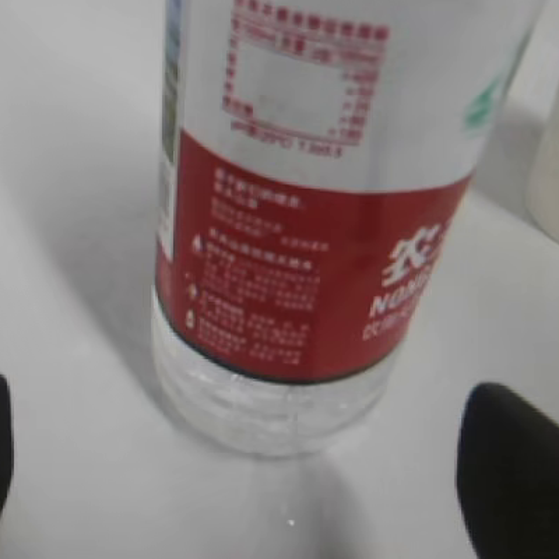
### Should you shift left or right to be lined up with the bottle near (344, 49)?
Right

